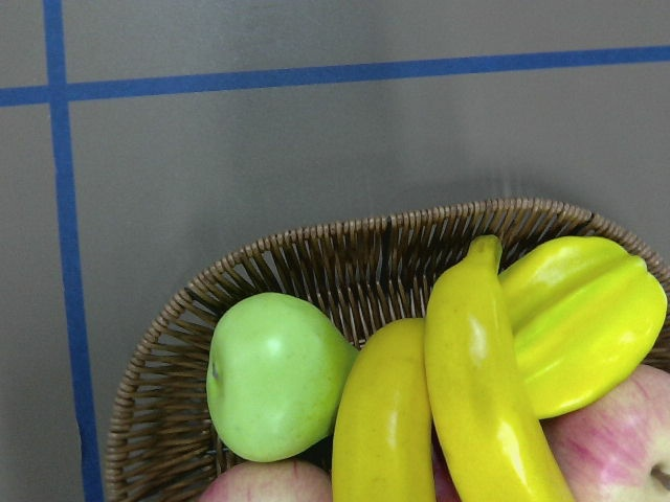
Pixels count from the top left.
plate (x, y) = not in frame
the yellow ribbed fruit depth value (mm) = 193
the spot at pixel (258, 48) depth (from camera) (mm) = 272
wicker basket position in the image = (314, 250)
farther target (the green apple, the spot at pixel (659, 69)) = spot at pixel (659, 69)
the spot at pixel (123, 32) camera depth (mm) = 265
